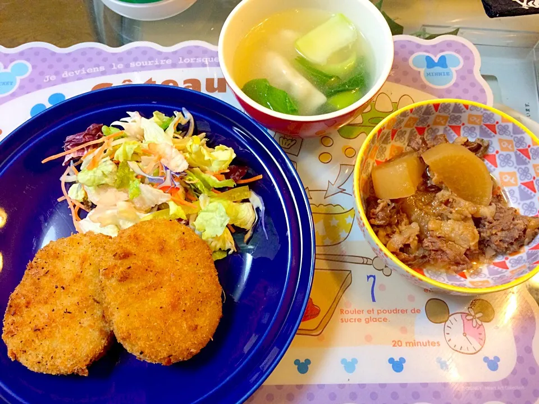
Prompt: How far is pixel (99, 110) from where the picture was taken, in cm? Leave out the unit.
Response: 38

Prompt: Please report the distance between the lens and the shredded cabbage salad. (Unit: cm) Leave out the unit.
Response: 38

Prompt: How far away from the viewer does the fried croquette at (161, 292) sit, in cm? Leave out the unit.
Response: 33

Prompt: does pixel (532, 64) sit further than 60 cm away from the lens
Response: Nope

